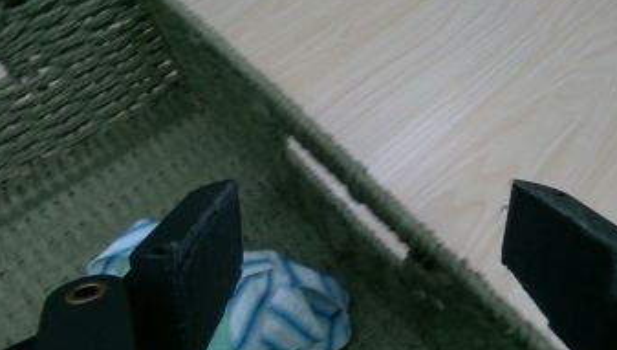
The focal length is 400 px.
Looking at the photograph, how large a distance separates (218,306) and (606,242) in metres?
0.08

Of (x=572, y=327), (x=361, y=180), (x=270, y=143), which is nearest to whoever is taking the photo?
(x=572, y=327)

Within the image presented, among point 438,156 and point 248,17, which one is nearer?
point 438,156

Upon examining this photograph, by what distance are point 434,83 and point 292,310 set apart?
221mm

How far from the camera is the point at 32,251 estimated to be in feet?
0.87

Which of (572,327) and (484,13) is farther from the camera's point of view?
(484,13)

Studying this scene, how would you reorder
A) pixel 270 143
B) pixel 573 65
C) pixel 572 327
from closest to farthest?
pixel 572 327, pixel 270 143, pixel 573 65

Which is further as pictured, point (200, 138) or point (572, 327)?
point (200, 138)

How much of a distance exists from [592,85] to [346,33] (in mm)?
210

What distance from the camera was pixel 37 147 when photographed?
0.29m

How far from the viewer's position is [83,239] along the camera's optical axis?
0.875 ft

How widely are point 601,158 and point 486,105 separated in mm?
91

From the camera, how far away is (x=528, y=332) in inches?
4.53

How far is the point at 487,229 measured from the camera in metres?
0.25

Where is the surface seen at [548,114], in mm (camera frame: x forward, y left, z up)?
(297, -188, 47)

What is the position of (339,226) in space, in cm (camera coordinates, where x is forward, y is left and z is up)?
(20.8, -1.7, -2.7)

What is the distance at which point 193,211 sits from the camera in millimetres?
84

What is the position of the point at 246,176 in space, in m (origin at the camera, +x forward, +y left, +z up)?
(0.281, 0.043, -0.001)

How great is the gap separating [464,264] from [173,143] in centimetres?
23.4

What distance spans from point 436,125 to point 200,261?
255 millimetres

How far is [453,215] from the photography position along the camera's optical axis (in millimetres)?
260

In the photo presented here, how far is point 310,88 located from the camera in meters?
0.32

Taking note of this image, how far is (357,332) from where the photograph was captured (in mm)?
226
